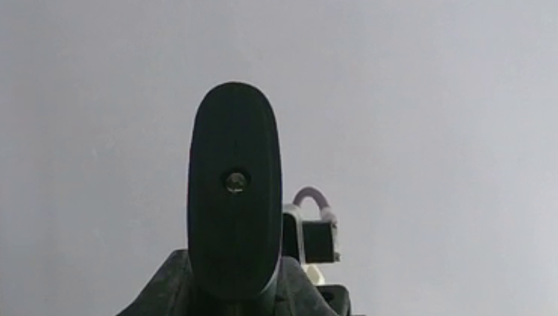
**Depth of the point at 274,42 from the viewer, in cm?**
87.7 centimeters from the camera.

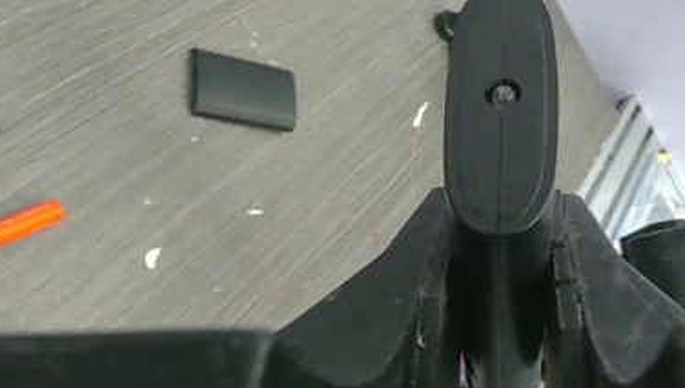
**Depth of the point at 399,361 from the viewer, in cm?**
7.0 centimeters from the camera.

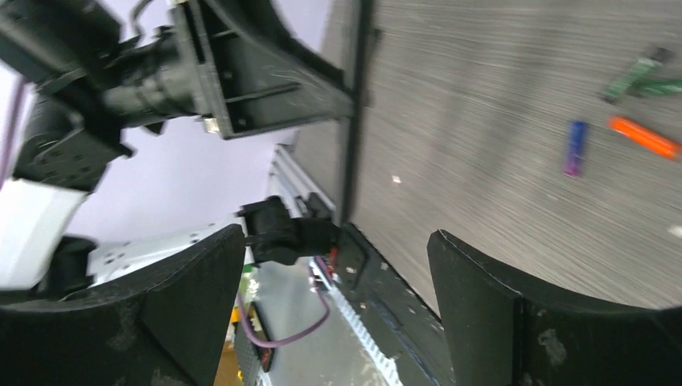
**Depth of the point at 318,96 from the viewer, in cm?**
21.7 centimeters from the camera.

